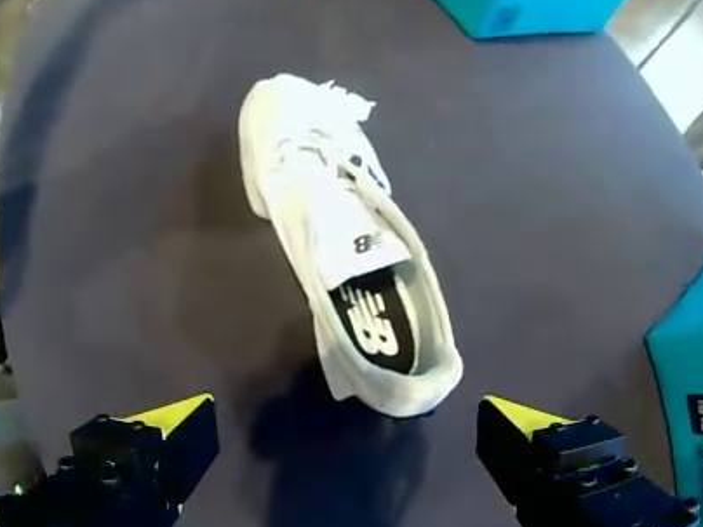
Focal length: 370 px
camera-nearest of the spot at pixel x=213, y=296 and the spot at pixel x=468, y=6: the spot at pixel x=213, y=296
the spot at pixel x=126, y=188 distance to camera: 307 mm
the spot at pixel x=272, y=340 distance to camera: 285 mm
depth of the spot at pixel x=268, y=66: 350 mm
estimated 3D distance, the spot at pixel x=272, y=340 to the spot at pixel x=126, y=188: 209 mm
the spot at pixel x=468, y=6 / the spot at pixel x=460, y=173 distance: 237 mm
